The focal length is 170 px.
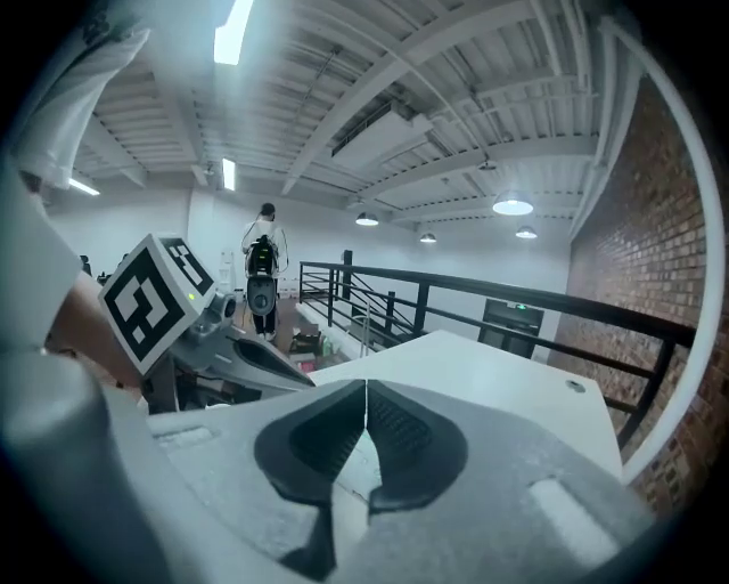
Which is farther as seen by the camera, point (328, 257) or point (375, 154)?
point (328, 257)

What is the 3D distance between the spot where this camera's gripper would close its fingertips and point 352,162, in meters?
3.207

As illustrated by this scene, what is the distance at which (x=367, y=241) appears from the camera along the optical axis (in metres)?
5.611

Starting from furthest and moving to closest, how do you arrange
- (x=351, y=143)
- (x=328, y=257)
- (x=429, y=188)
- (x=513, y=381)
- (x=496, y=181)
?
(x=328, y=257), (x=429, y=188), (x=496, y=181), (x=351, y=143), (x=513, y=381)

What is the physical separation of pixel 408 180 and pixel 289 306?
11.981 feet

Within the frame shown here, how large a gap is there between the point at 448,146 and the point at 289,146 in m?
2.657

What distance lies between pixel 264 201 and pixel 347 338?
153.25 inches

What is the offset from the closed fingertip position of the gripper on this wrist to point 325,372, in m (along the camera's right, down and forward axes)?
(-0.084, 0.131, 0.265)

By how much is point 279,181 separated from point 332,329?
3.946 metres

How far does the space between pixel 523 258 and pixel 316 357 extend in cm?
622.4

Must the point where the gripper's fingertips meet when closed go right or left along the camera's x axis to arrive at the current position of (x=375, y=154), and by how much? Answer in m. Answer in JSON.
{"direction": "right", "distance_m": 0.163}

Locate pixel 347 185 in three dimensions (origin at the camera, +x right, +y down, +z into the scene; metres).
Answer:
(-0.438, -2.791, 4.057)

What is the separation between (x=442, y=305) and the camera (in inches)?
249.42

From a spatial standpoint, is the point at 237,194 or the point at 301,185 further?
the point at 301,185

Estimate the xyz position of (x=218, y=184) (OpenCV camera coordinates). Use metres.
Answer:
(-3.362, -2.484, 2.843)

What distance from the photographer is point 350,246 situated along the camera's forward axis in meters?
5.267

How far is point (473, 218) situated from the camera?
527.1cm

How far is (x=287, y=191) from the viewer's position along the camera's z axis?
363.3 cm

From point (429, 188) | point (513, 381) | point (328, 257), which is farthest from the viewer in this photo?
point (328, 257)

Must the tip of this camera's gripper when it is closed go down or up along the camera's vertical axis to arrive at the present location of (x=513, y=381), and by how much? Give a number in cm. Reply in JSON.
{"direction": "down", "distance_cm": 18.1}

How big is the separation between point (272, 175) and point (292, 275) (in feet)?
8.374

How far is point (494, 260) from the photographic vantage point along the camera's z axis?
4901 mm

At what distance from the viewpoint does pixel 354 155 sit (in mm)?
2241

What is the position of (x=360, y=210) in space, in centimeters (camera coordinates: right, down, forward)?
(-13.8, -264.0, 523.1)

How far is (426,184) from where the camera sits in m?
3.596

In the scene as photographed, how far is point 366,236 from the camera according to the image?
5.546 metres

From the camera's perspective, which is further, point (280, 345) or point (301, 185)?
point (301, 185)
